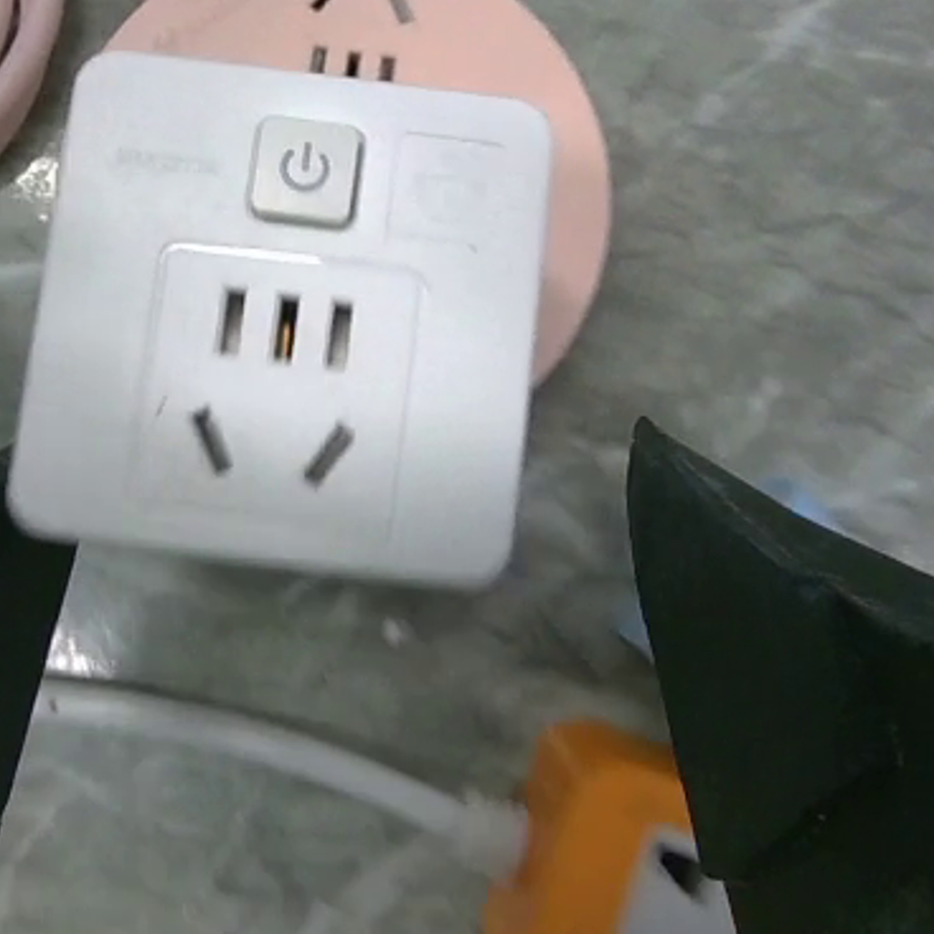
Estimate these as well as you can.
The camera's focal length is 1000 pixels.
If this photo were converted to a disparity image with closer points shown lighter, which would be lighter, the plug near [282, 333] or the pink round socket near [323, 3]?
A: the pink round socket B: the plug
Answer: B
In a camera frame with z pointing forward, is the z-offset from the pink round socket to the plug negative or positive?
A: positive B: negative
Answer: B
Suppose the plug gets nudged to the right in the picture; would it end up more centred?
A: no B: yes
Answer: B
